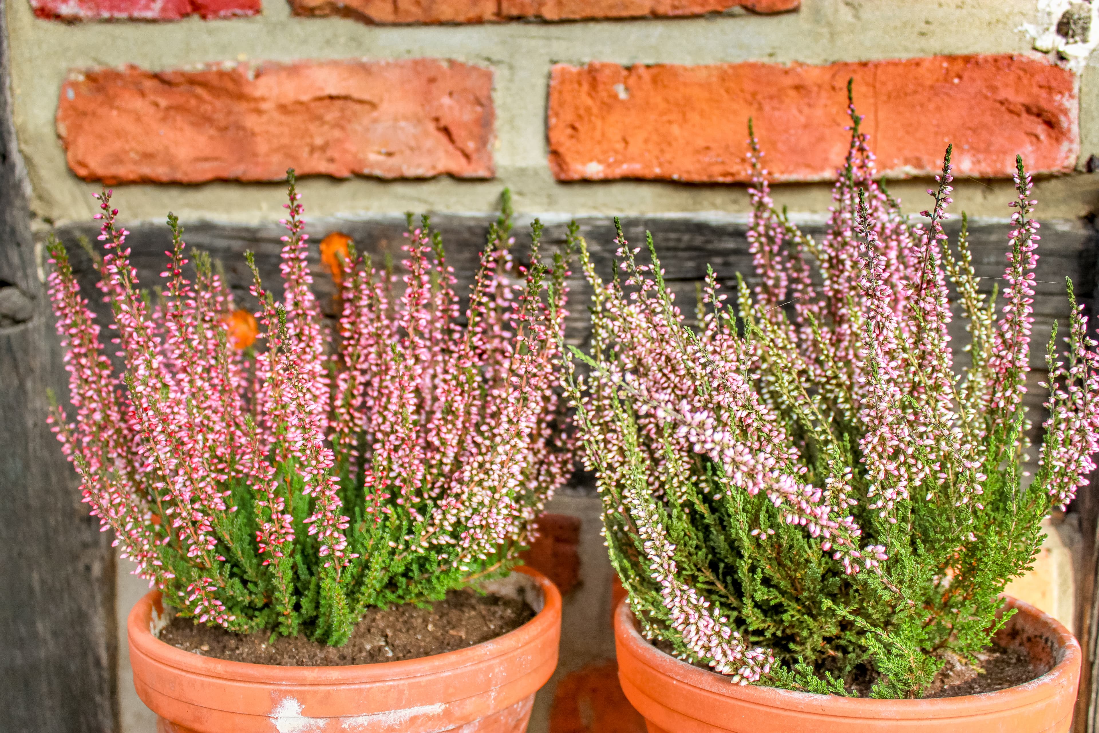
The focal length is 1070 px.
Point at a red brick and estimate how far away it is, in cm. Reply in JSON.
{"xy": [808, 116], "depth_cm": 50.4}
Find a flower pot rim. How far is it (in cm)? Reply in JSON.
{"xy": [865, 705], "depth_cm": 37.2}
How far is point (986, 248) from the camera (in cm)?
49.9
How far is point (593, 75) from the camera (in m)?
0.514
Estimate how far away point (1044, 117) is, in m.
0.486
